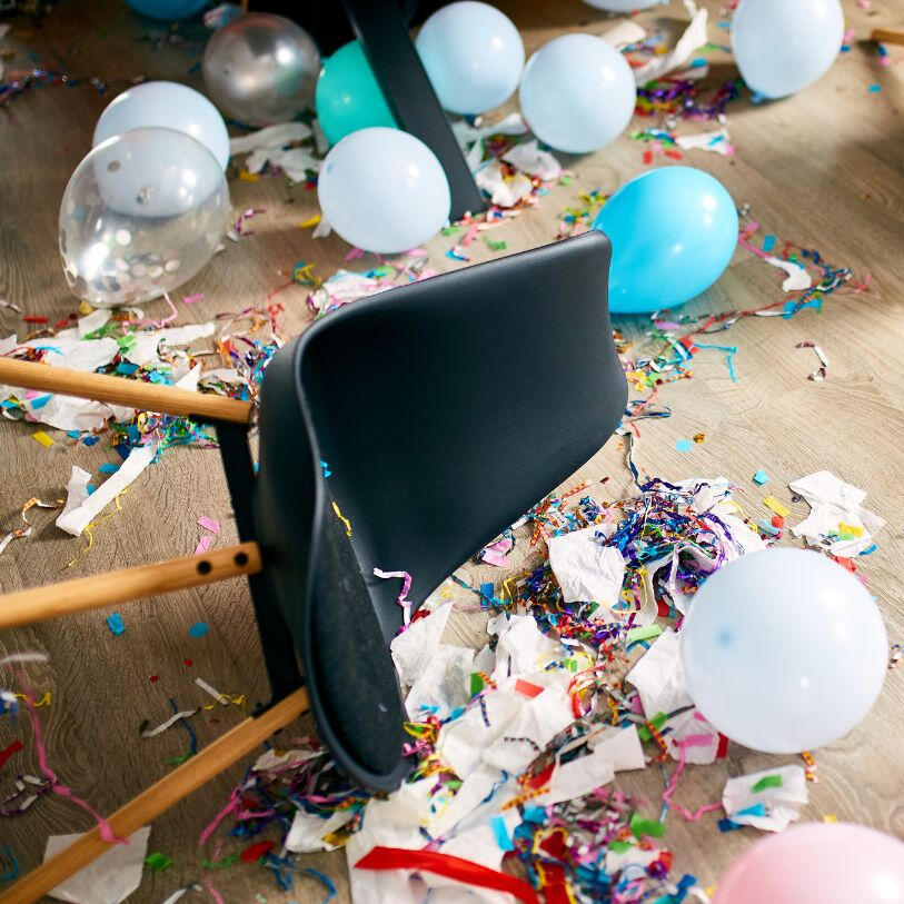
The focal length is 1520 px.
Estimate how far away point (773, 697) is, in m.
1.65
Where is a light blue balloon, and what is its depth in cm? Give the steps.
Location: (667, 238)
Edges: (619, 313), (707, 174)
Size in pixels = √((707 - 619)² + (313 - 174)²) = 165 px
Physical size ≈ 24.4 cm
Depth = focal length × physical size / size in pixels = 1520 × 24.4 / 165 = 224.8 cm
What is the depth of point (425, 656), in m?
1.90
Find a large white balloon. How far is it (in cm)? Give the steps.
Location: (783, 649)
Edges: (685, 618), (881, 683)
Size in pixels = √((881 - 685)² + (683 - 618)²) = 206 px
Physical size ≈ 22.7 cm
Depth = focal length × physical size / size in pixels = 1520 × 22.7 / 206 = 167.5 cm
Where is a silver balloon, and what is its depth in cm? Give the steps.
Location: (140, 217)
Edges: (76, 295), (200, 143)
Size in pixels = √((200 - 76)² + (295 - 143)²) = 196 px
Physical size ≈ 29.9 cm
Depth = focal length × physical size / size in pixels = 1520 × 29.9 / 196 = 231.9 cm
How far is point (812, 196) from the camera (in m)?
2.60
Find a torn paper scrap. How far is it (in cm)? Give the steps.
Location: (107, 490)
Edges: (65, 530), (156, 444)
Size in pixels = √((156 - 65)² + (530 - 444)²) = 125 px
Physical size ≈ 17.7 cm
Depth = focal length × physical size / size in pixels = 1520 × 17.7 / 125 = 215.2 cm
